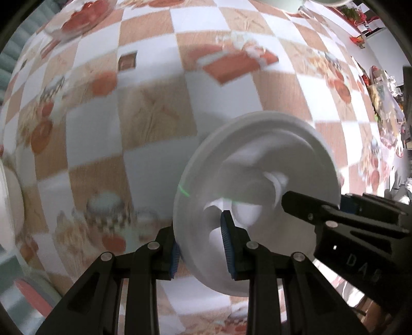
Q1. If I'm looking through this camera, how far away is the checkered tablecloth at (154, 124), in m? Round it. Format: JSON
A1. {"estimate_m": 0.13}

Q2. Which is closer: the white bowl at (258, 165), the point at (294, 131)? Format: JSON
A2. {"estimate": "point at (294, 131)"}

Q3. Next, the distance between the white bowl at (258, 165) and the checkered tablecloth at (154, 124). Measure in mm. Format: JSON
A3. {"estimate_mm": 94}

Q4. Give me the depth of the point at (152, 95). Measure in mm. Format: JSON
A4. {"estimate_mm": 127}

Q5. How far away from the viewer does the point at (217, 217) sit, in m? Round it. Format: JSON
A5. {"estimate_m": 0.13}

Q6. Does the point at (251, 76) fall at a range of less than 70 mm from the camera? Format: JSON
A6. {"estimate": false}

